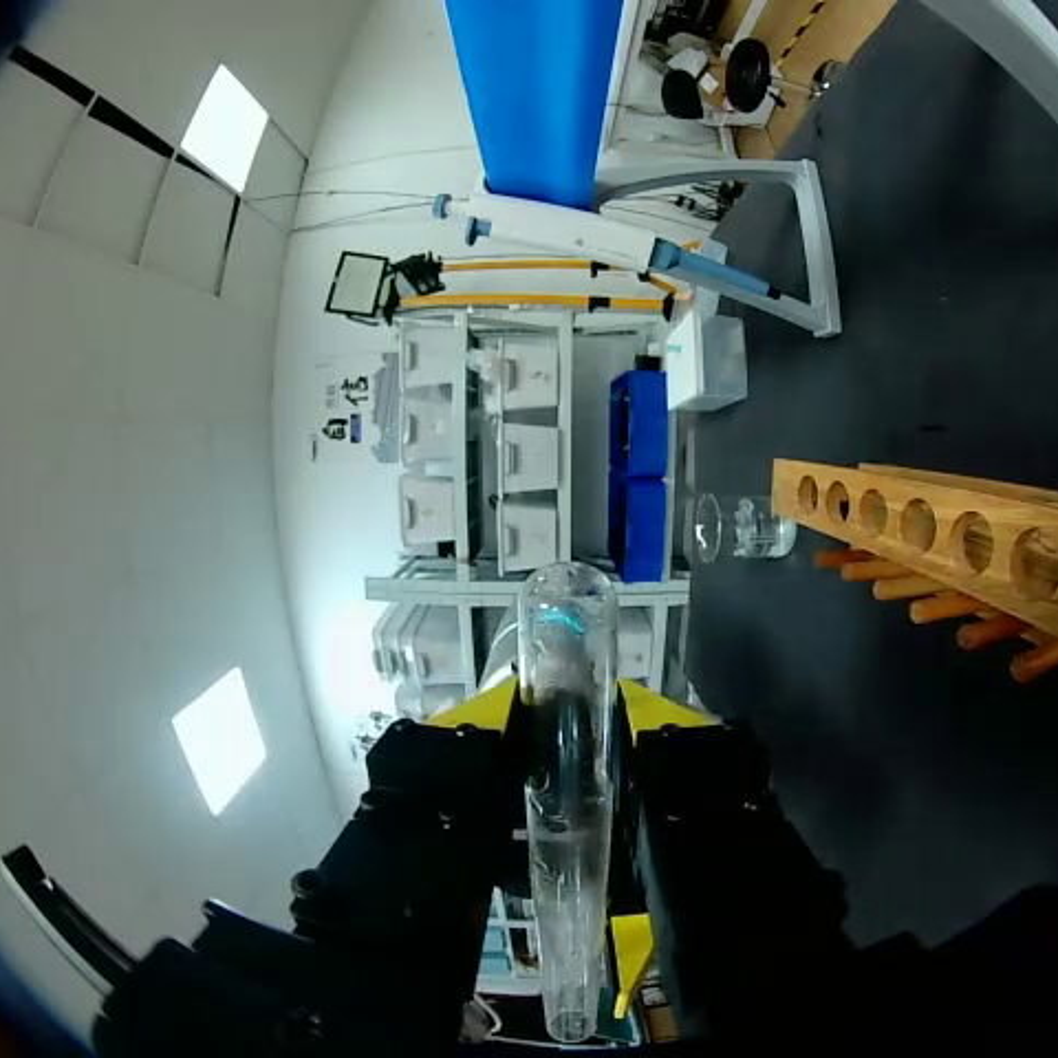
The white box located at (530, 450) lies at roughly 175 centimeters from the camera.
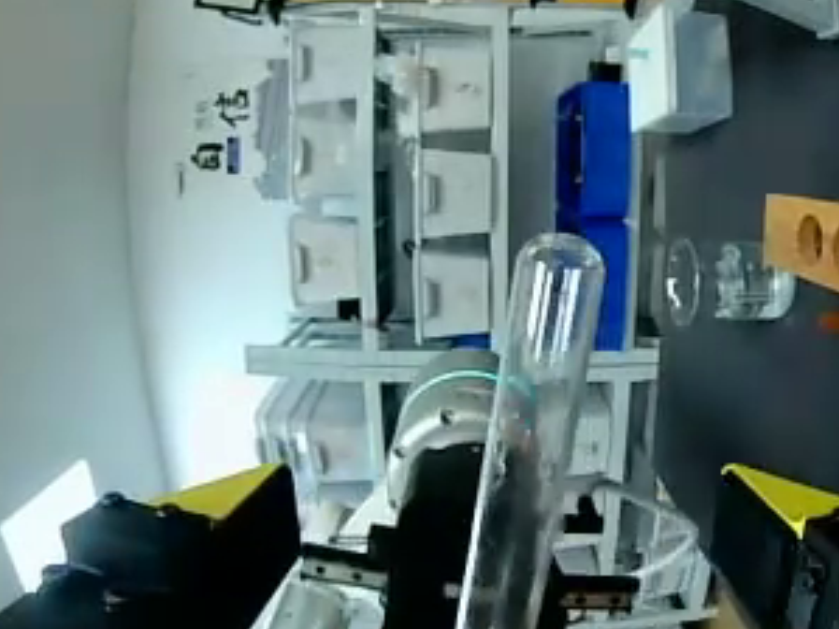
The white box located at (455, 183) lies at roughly 175 centimeters from the camera.
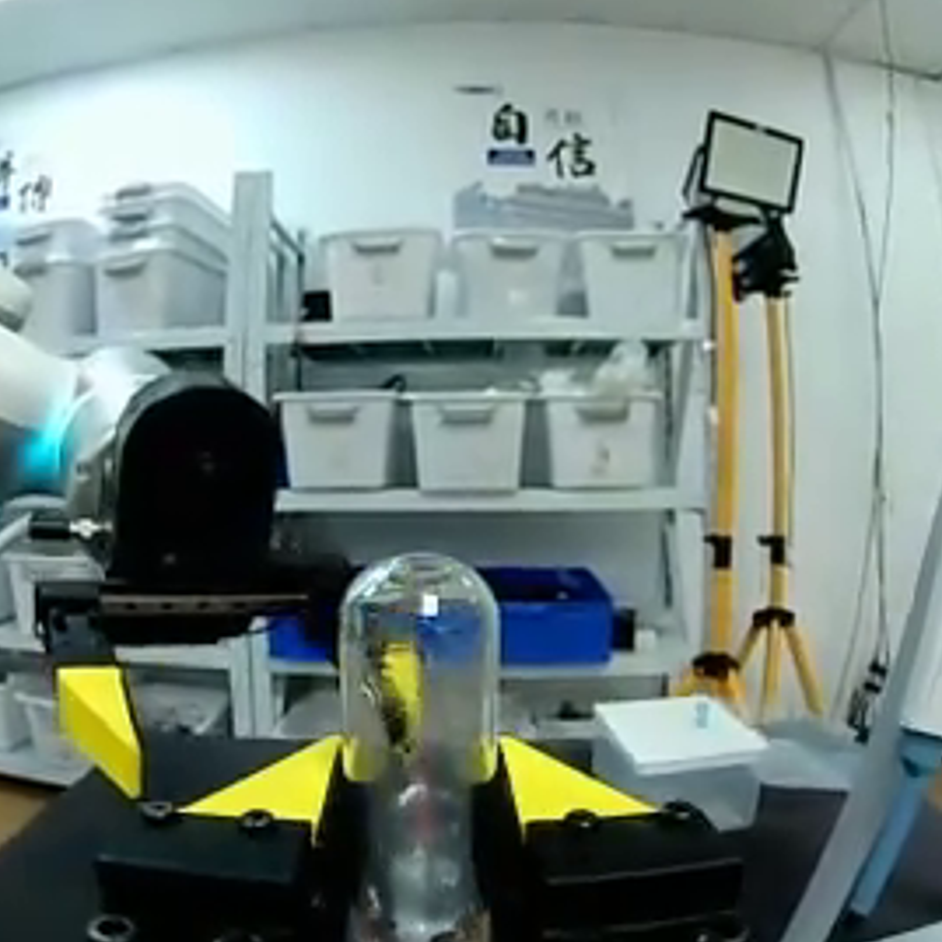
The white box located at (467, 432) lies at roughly 171 centimeters from the camera.
